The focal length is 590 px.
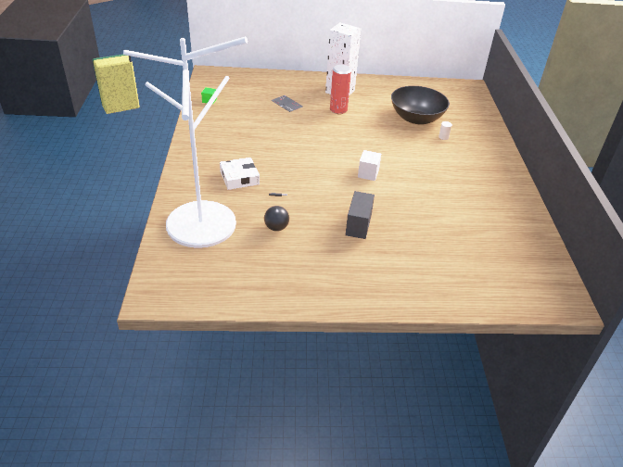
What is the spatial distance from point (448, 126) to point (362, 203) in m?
0.466

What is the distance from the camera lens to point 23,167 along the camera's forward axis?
101.04 inches

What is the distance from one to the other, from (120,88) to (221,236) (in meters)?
0.378

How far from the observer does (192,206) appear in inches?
53.52

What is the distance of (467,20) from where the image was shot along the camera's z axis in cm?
185.2

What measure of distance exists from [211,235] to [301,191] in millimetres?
269

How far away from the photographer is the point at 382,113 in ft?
5.730

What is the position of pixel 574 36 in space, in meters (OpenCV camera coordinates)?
(1.070, -0.803, 2.352)

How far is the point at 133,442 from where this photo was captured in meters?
1.650

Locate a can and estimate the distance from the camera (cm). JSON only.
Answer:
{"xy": [340, 89], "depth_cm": 167.2}

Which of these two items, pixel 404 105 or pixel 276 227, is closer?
pixel 276 227

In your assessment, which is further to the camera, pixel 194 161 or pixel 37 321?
pixel 37 321

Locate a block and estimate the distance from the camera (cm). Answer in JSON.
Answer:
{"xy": [369, 165], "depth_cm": 146.5}

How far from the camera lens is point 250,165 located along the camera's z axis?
4.807 ft

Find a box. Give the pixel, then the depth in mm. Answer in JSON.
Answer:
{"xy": [239, 173], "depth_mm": 1437}

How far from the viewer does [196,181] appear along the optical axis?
124.4 centimetres

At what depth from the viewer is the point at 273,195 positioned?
1.421 meters

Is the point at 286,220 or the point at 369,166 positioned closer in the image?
the point at 286,220

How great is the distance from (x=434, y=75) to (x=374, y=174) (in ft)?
2.234

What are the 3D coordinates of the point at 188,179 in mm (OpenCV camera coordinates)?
(-298, -132, 1458)
